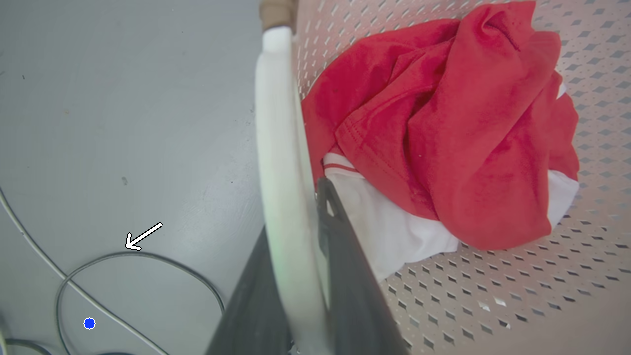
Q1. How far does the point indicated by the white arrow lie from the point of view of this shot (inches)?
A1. 15.8 inches

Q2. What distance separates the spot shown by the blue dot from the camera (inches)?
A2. 16.2 inches

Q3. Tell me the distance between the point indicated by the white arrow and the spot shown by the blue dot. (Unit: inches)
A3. 6.8 inches

